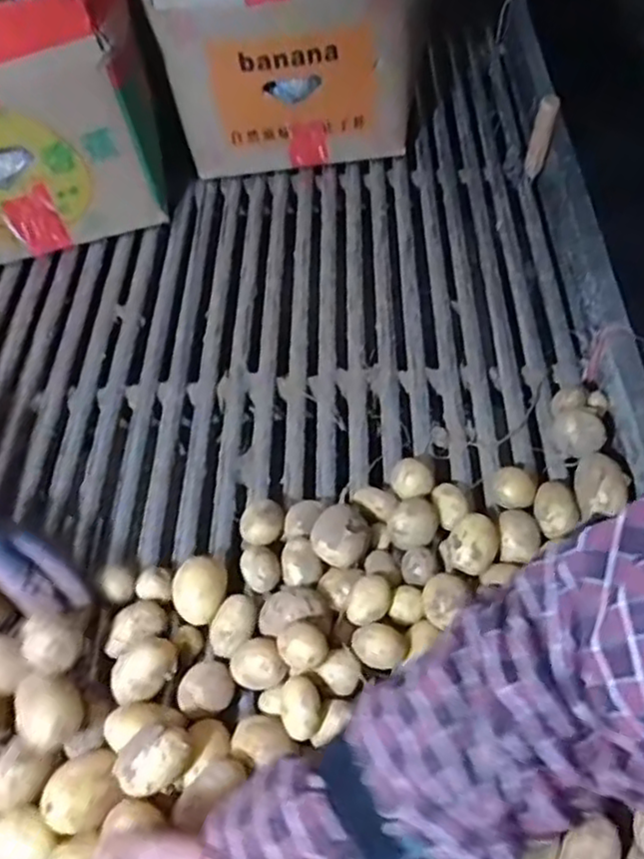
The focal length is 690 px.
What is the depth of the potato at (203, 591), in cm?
55.8
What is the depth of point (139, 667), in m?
0.49
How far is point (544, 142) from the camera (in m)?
0.81
